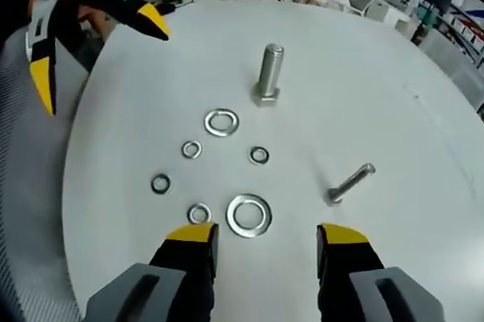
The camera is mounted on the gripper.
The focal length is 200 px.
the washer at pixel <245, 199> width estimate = 0.034 m
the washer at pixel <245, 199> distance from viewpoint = 0.151 m
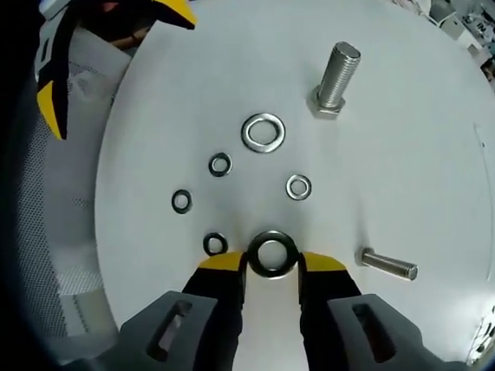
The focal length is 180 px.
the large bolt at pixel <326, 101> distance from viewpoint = 0.130 m
